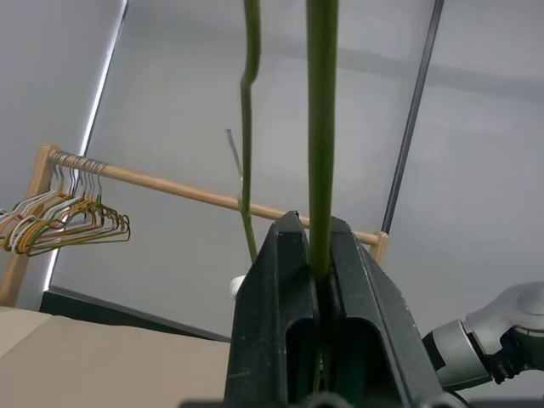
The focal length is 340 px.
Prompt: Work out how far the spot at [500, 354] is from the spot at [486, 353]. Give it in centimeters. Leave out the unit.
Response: 1

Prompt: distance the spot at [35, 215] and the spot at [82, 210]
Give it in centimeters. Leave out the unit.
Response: 9

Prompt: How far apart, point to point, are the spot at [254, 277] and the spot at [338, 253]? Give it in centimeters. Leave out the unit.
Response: 2

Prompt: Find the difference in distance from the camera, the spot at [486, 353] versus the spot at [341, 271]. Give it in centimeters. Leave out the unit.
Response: 27

